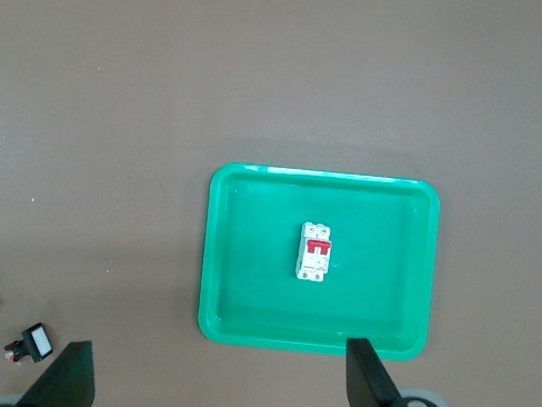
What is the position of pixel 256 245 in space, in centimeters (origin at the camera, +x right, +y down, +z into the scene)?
(-2.3, 6.3, 65.3)

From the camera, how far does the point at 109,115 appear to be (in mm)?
638

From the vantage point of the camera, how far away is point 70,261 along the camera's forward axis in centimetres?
64.5

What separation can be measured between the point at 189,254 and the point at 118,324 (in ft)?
0.51

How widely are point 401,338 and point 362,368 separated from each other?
57.2cm

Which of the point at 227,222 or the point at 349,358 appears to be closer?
the point at 349,358

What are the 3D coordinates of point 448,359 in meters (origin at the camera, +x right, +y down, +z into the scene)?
(0.267, 0.235, 0.666)

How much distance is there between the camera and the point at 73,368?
0.13 metres

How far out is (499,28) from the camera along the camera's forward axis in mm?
649

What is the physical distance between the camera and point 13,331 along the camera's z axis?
64.7 cm

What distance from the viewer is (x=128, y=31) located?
634 millimetres

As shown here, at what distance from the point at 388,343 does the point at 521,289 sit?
0.22m

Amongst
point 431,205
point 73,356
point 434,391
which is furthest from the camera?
point 434,391

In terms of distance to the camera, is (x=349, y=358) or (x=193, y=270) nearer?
(x=349, y=358)

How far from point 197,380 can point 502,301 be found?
0.48m

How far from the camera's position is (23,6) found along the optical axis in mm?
627

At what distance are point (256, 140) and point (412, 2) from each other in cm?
31.3

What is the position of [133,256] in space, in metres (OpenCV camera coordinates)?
(-0.210, 0.080, 0.648)

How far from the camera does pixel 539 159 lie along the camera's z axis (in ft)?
2.16

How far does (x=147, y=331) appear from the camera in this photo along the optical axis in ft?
2.14

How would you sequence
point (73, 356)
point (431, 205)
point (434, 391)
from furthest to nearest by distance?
1. point (434, 391)
2. point (431, 205)
3. point (73, 356)

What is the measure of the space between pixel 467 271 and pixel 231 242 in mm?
357

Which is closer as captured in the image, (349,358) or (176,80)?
(349,358)
